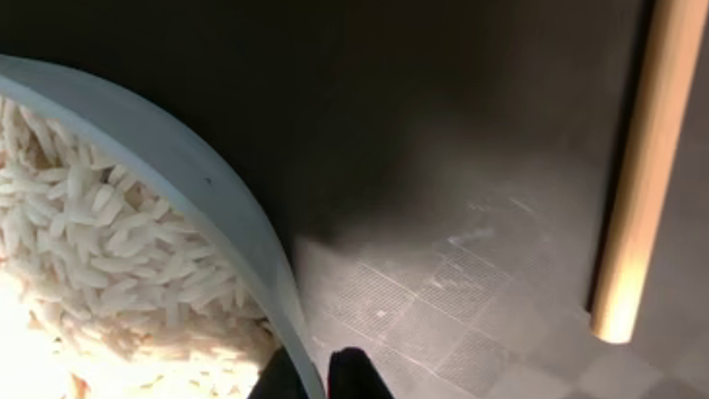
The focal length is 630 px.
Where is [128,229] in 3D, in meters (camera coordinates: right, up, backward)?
(-0.038, -0.005, -0.103)

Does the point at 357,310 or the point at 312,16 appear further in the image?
the point at 357,310

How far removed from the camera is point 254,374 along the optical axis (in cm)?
11.1

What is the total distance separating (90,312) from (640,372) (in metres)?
0.104

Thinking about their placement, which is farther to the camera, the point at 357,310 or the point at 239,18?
the point at 357,310

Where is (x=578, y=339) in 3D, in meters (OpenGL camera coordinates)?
(0.043, -0.027, -0.125)

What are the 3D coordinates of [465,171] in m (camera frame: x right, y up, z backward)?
(0.019, 0.005, -0.112)

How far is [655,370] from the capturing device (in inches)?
5.04

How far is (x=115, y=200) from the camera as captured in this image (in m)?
0.101

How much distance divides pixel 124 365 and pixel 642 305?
0.096 m

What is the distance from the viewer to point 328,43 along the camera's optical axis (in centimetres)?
10.3

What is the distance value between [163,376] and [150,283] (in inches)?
0.73

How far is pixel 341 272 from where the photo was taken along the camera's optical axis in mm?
119

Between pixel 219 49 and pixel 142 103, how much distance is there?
0.016m

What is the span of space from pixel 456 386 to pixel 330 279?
3.4 cm

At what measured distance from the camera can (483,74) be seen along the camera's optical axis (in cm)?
10.5

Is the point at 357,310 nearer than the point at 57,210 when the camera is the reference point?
No

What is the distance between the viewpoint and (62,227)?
10.3 cm

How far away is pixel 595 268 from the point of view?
119 mm

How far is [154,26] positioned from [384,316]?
68 millimetres

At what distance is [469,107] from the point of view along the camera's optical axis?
0.107 m
